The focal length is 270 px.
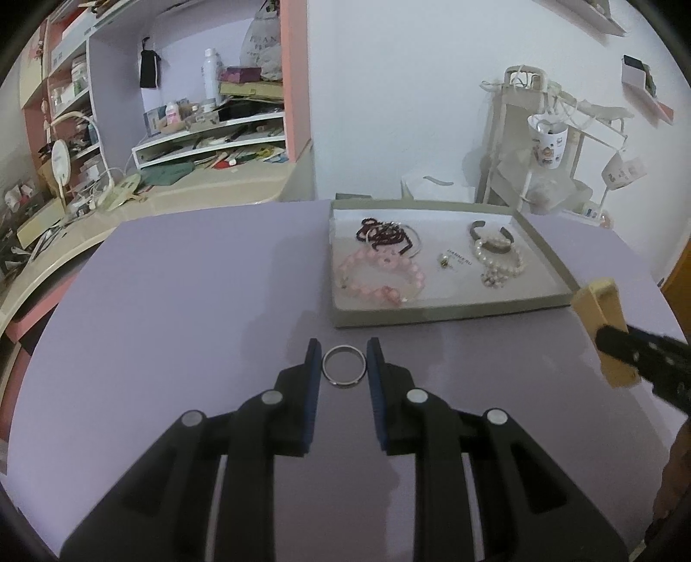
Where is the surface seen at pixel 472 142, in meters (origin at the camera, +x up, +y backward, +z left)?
(0.459, -0.708, -0.418)

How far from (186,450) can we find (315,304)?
7.91 inches

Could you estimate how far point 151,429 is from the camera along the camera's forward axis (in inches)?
5.93

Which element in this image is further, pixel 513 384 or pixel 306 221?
pixel 306 221

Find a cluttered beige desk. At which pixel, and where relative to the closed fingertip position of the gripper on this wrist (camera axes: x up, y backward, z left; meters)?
[209,189], offset (0.234, -0.359, 0.289)

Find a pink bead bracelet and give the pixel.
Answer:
(380, 277)

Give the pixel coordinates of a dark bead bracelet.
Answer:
(382, 234)

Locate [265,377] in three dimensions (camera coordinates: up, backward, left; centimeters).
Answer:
(-7.6, -19.6, 6.3)

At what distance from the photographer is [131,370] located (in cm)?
18.6

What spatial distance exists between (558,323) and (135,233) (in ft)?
2.103

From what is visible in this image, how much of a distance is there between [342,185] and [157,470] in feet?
2.929

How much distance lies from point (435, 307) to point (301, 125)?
59.6 centimetres

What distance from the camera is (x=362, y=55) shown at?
0.546 meters

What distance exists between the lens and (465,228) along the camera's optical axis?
0.346 meters

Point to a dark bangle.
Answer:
(492,236)

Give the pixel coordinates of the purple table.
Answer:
(182,303)

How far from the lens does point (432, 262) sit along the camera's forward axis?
295 mm

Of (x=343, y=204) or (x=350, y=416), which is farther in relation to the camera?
(x=343, y=204)

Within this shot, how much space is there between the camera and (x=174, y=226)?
1.181ft

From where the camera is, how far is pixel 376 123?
27.51 inches

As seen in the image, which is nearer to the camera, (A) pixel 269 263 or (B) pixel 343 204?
(A) pixel 269 263

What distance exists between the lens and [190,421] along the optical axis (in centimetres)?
6.2

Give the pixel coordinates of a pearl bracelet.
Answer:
(501,255)
